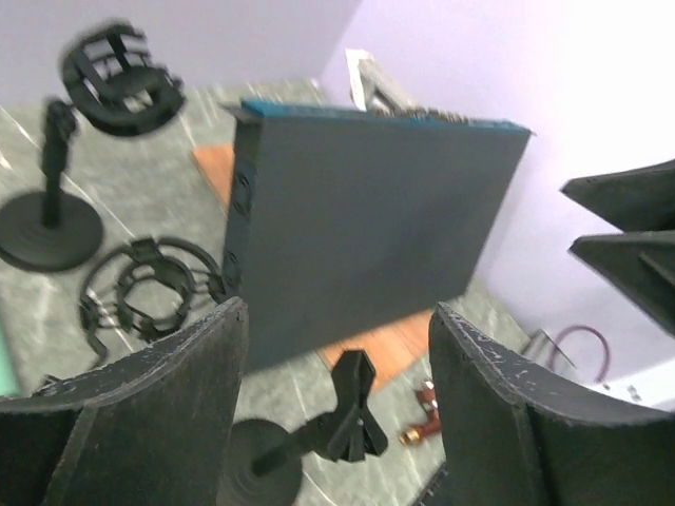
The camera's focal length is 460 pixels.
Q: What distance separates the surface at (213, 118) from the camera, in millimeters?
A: 769mm
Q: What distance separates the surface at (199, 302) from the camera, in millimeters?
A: 569mm
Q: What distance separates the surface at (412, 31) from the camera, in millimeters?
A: 837mm
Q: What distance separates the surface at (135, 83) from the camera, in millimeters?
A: 395mm
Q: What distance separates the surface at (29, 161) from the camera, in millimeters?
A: 566mm
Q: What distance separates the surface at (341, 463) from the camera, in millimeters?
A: 535mm
